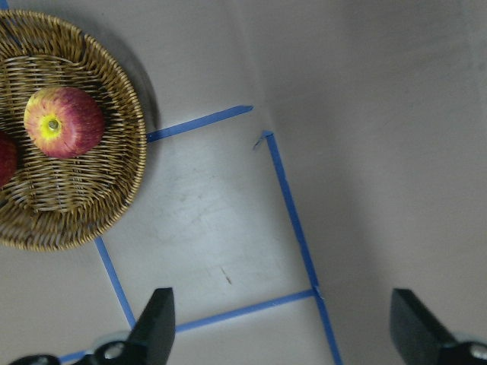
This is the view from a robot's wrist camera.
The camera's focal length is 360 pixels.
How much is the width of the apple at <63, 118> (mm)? 72
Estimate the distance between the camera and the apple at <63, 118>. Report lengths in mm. 348
